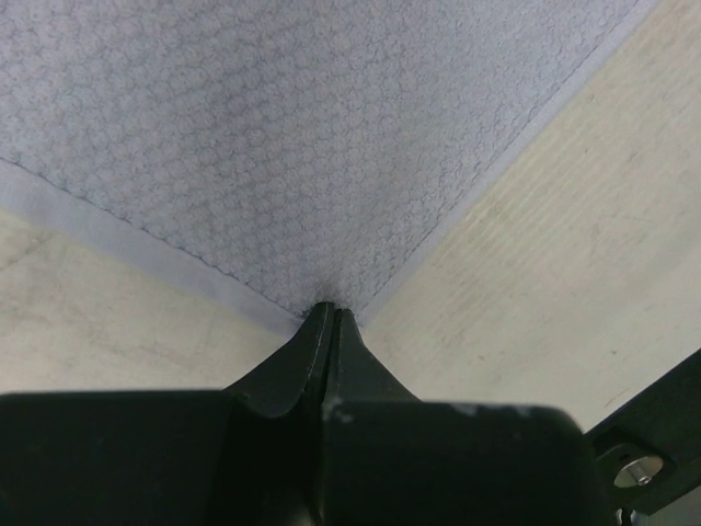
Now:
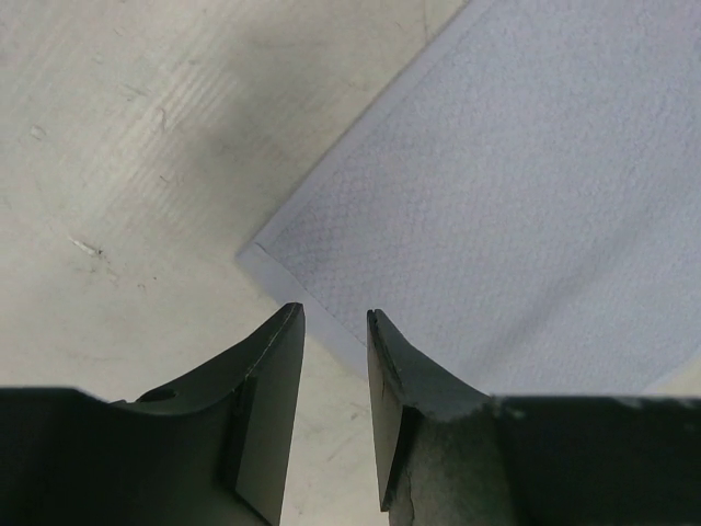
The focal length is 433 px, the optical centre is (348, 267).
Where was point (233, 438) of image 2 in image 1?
on the gripper
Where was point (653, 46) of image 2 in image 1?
out of view
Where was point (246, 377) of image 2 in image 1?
on the gripper
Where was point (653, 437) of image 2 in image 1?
on the gripper
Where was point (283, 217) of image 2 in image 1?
out of view
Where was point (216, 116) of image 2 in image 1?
out of view
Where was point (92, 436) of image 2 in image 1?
on the gripper
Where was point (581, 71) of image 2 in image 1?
out of view
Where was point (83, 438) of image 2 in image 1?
on the gripper
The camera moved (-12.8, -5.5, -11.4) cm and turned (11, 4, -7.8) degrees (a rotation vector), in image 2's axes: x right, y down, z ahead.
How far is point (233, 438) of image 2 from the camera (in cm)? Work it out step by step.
Same point in image 1: it moves with the camera, so can't triangulate
Depth by eye ≈ 6.6 cm
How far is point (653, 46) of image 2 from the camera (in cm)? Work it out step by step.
Same point in image 1: out of view, so can't triangulate
Depth by eye ≈ 17.8 cm
